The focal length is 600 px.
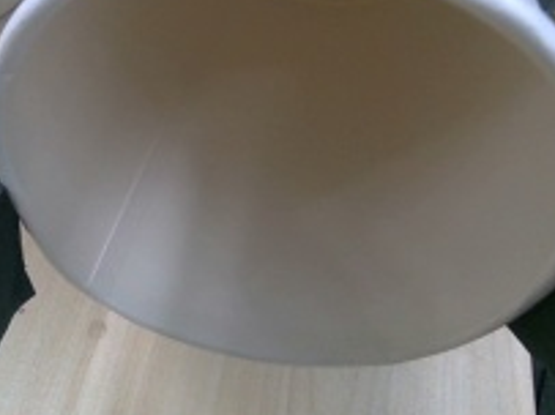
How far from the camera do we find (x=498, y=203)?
0.280 feet

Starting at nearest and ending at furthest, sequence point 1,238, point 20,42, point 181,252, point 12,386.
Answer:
point 20,42, point 1,238, point 181,252, point 12,386

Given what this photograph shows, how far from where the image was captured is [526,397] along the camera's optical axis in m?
0.223

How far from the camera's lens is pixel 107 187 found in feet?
0.311

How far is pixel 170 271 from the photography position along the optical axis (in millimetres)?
99

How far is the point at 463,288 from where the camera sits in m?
0.089

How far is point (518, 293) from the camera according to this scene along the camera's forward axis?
81 millimetres

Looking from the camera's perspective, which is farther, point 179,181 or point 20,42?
point 179,181

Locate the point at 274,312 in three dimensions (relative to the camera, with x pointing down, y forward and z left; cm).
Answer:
(1.7, 10.0, 0.1)

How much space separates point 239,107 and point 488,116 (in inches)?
1.94

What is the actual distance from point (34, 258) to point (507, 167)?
0.160 metres

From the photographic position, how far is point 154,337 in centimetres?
19.4

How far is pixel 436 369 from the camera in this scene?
0.715 ft

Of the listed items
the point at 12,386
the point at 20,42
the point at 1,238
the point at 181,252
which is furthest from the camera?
the point at 12,386

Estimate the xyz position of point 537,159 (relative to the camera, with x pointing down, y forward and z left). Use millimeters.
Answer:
(-6, 77, -31)

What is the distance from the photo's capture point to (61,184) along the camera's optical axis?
8.6 cm

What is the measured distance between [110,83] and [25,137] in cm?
2.0

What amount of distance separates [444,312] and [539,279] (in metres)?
0.016

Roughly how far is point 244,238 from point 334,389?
0.377 feet

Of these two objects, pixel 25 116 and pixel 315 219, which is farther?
pixel 315 219

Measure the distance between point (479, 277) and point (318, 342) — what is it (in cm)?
2.6

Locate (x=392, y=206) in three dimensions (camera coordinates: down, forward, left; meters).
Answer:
(0.000, 0.103, -0.019)

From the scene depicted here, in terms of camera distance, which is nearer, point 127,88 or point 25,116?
point 25,116
